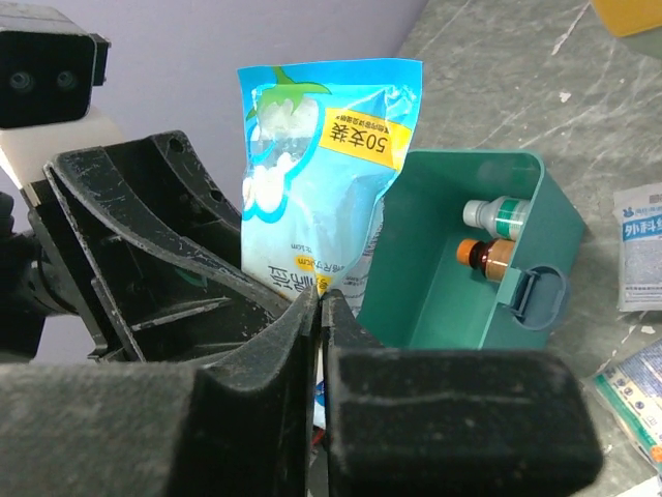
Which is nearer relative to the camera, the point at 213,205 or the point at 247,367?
the point at 247,367

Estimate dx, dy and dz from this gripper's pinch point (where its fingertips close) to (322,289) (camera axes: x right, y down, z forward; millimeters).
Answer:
(-2, -2, -15)

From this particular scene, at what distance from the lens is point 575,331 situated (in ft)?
1.20

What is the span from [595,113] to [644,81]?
0.154 ft

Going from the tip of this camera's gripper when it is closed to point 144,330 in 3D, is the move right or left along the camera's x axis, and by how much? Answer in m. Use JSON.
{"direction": "left", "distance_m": 0.076}

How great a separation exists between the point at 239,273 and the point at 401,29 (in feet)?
2.24

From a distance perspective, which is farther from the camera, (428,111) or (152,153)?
(428,111)

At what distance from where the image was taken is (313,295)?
5.11 inches

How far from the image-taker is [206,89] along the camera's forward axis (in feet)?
1.90

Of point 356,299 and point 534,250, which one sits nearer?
point 356,299

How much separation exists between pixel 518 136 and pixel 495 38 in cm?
16.7

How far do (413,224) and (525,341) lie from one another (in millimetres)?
170

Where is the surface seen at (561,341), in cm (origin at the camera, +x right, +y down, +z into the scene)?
(20.4, 8.8, 37.1)

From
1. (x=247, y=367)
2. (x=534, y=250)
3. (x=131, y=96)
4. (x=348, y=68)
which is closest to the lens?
(x=247, y=367)

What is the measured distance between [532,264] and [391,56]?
51.6 centimetres

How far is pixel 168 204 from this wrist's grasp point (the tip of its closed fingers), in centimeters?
9.7

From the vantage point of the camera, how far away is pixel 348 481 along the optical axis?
0.03 m

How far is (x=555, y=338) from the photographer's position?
1.228 ft

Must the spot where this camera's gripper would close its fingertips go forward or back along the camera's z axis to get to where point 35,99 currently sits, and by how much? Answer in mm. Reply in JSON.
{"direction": "forward", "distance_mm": 19}

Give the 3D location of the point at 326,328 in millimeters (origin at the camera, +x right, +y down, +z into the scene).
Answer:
(-3, 21, 101)

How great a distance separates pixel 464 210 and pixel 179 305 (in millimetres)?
347

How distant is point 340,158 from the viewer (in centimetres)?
13.0

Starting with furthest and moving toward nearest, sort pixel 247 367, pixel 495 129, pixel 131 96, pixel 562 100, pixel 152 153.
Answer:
1. pixel 131 96
2. pixel 495 129
3. pixel 562 100
4. pixel 152 153
5. pixel 247 367

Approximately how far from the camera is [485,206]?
1.392ft

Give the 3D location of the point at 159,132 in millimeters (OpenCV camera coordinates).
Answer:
(-253, -160, 571)

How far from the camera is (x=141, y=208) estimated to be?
16.2cm

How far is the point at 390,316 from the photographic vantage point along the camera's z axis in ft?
1.51
